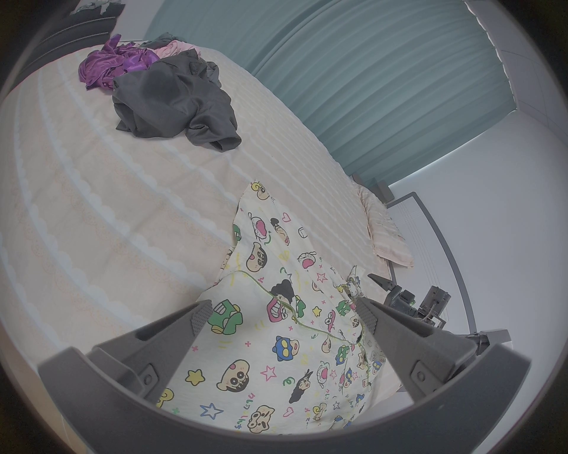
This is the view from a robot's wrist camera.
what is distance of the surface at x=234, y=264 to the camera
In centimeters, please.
About 20.4 centimeters from the camera.
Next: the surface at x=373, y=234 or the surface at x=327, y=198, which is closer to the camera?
The surface at x=327, y=198 is the nearer one.
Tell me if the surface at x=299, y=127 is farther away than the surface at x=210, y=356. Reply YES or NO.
YES
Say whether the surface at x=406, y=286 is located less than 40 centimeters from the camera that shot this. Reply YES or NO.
NO
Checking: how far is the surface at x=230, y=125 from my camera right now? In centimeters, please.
27.4 centimeters or so.
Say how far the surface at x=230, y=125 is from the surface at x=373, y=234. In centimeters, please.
89.9 centimeters or so.
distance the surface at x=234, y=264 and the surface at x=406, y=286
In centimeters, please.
It's about 112.3 centimeters.
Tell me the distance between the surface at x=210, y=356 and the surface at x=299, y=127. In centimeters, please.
approx 106.3 centimeters
